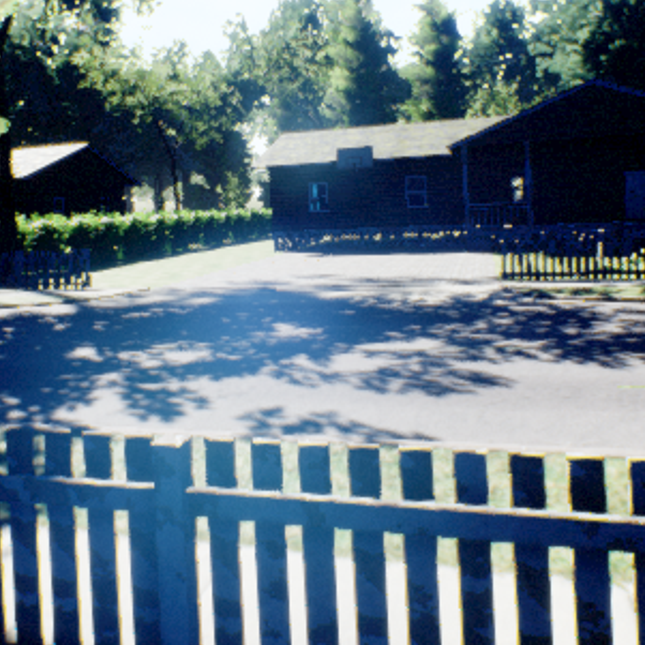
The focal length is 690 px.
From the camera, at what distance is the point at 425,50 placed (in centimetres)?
6701

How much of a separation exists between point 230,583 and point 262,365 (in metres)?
7.05

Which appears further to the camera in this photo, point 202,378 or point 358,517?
point 202,378

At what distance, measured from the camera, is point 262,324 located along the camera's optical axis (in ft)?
43.7

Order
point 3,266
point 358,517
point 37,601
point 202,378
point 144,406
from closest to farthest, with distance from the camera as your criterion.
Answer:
point 358,517 < point 37,601 < point 144,406 < point 202,378 < point 3,266

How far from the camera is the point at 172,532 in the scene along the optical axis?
2860mm

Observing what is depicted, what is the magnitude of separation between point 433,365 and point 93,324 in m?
7.78

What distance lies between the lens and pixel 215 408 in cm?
800

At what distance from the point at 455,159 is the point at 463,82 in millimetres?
42122

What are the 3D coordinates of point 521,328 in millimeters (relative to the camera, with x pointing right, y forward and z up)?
(3298, 11821, -18)

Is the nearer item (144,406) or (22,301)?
(144,406)

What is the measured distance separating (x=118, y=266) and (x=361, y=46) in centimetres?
4422

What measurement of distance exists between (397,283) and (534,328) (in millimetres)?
7596

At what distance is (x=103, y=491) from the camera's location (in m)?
2.96

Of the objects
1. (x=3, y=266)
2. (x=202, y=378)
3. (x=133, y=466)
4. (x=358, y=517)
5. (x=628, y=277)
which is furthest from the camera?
(x=3, y=266)

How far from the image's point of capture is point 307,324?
13098 millimetres

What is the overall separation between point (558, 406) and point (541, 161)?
1075 inches

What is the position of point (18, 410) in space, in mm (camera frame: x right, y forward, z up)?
(-3619, 8203, -991)

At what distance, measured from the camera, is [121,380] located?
9.42 metres

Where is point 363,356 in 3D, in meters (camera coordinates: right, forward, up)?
(0.57, 10.23, -0.43)

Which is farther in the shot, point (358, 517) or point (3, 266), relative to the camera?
point (3, 266)

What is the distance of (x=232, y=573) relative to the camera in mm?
2931

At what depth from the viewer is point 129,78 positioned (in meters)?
72.0
